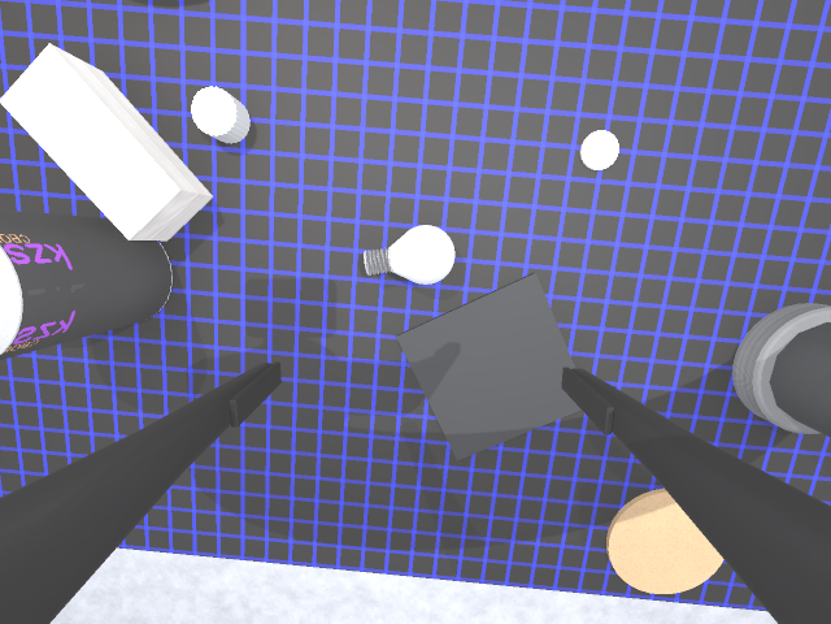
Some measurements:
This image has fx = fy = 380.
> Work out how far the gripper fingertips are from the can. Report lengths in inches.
Roughly 7.4 inches
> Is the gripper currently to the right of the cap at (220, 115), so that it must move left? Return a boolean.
True
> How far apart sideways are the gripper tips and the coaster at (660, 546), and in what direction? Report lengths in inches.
7.4 inches to the right
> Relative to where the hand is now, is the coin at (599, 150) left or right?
Right
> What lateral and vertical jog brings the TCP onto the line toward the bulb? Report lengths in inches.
0.2 inches to the left, 1.6 inches up
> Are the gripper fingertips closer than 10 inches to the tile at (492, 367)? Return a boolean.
True
